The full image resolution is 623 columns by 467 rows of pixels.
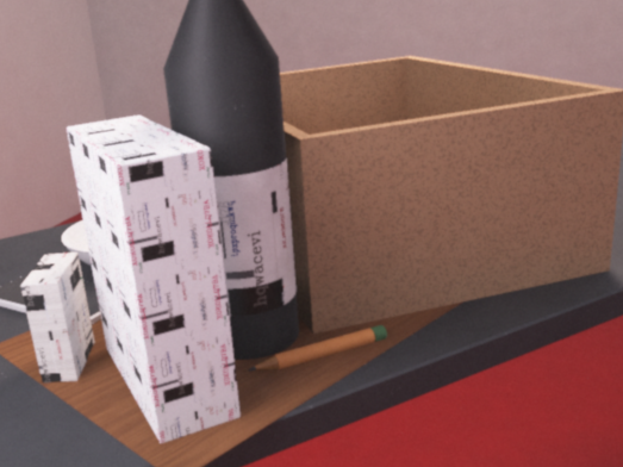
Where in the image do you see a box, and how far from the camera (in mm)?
[58, 317], 538 mm

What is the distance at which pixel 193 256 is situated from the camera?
449 millimetres

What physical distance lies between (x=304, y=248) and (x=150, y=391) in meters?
0.189

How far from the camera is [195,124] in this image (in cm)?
51.6

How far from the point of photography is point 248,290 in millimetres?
558

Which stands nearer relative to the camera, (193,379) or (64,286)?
(193,379)

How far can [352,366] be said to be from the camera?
0.561 m

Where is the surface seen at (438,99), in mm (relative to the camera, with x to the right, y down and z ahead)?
(161, -170, 929)

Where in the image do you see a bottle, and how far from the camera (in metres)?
(245, 150), 0.522 metres

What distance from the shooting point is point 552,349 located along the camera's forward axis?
2.410 m

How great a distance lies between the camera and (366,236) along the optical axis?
604 millimetres

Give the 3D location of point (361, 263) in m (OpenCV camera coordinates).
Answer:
(0.042, 0.026, 0.610)

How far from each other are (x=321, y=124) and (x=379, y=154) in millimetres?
403

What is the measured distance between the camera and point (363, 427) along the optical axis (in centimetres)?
204.7

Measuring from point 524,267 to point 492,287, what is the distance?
35 mm

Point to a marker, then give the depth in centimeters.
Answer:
(323,348), 57.0 centimeters

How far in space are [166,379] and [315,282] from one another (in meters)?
0.178

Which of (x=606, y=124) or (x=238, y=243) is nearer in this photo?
(x=238, y=243)

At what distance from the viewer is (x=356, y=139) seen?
0.574 m
